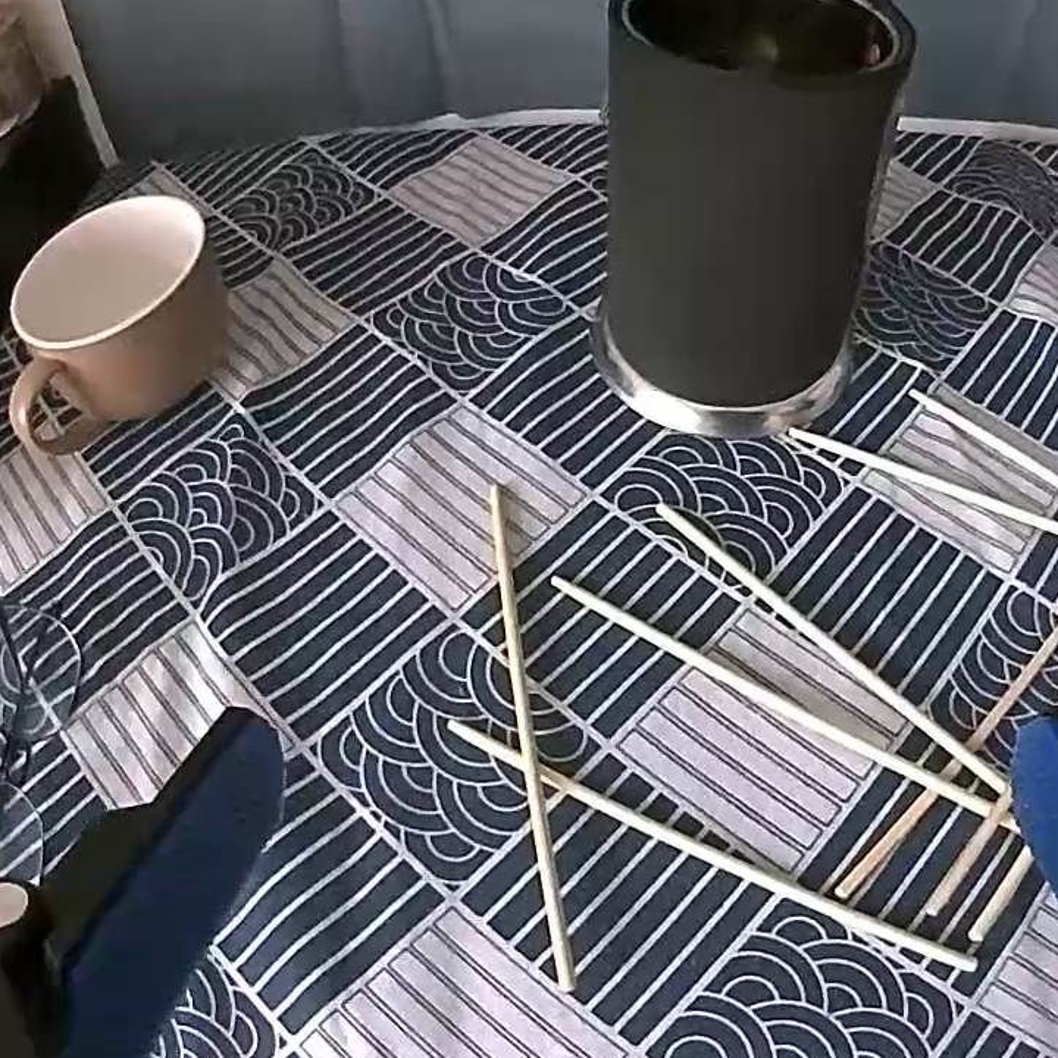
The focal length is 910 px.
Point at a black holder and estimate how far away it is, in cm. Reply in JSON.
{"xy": [756, 91], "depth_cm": 25.9}
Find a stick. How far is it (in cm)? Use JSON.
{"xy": [542, 841], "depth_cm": 26.6}
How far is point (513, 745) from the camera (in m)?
0.293
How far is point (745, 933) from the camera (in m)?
0.256
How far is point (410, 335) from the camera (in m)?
0.406
